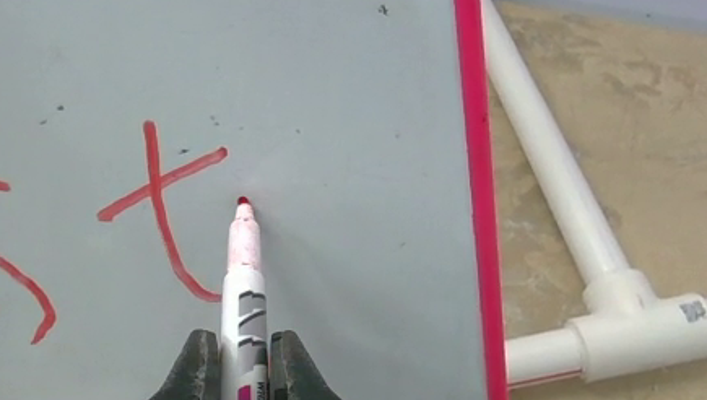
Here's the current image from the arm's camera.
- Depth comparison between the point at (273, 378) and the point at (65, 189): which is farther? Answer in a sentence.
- Out of the point at (273, 378) and the point at (65, 189), the one further from the camera is the point at (65, 189).
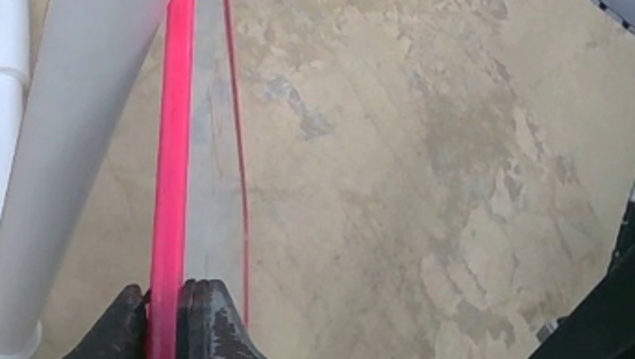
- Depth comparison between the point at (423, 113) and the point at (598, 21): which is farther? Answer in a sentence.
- Out of the point at (423, 113) and the point at (598, 21), the one further from the camera is the point at (598, 21).
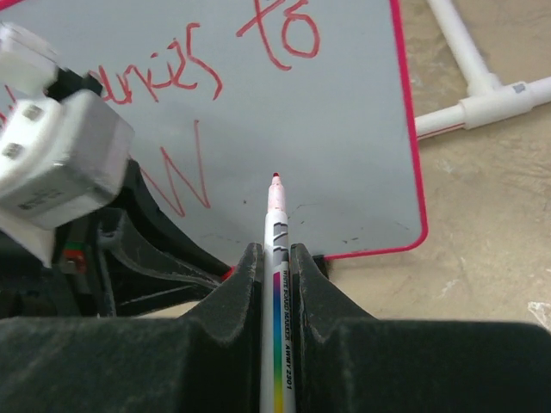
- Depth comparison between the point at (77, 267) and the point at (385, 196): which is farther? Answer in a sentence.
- Out of the point at (77, 267) and the point at (385, 196), the one further from the camera is the point at (385, 196).
